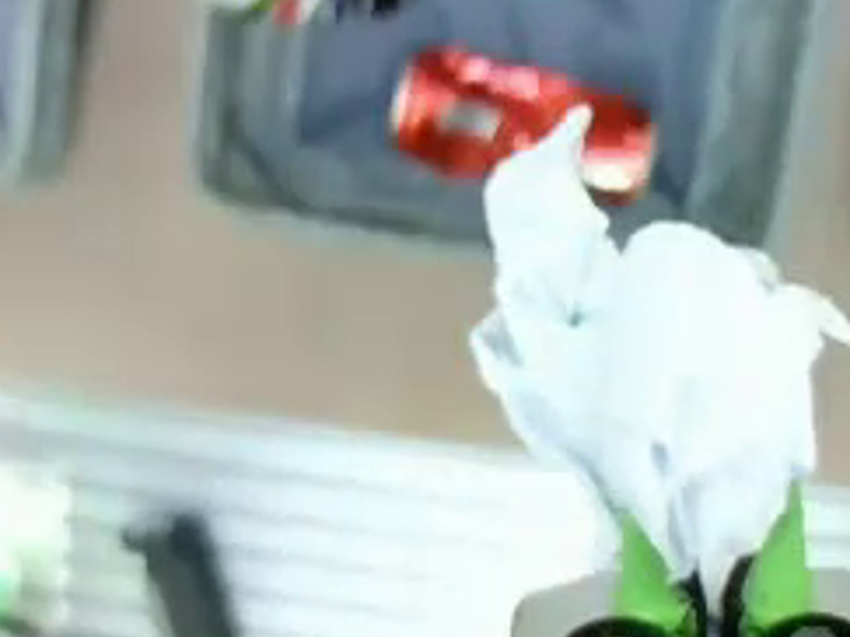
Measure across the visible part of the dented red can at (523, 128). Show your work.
Actual span ≈ 12.7 cm
Endpoints: (393, 96), (651, 160)
Span in the image = √((651 − 393)² + (160 − 96)²) = 266 px
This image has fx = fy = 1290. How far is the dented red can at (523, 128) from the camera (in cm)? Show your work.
Depth = focal length × actual span / span in the image = 1290 × 12.7 / 266 = 61.6 cm
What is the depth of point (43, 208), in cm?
65.9
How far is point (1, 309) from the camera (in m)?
0.665
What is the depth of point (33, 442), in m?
0.815
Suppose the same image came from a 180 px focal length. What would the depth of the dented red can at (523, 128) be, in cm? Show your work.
Depth = focal length × actual span / span in the image = 180 × 12.7 / 266 = 8.6 cm
